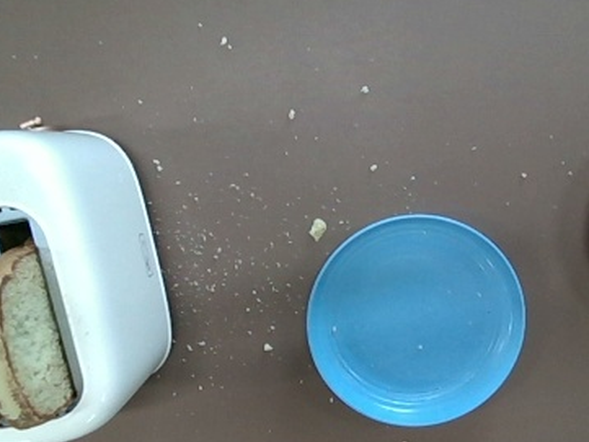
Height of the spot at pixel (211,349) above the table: 0.0 centimetres
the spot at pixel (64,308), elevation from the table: 16.0 centimetres
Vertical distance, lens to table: 57.9 centimetres
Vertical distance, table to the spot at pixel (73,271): 16.0 centimetres
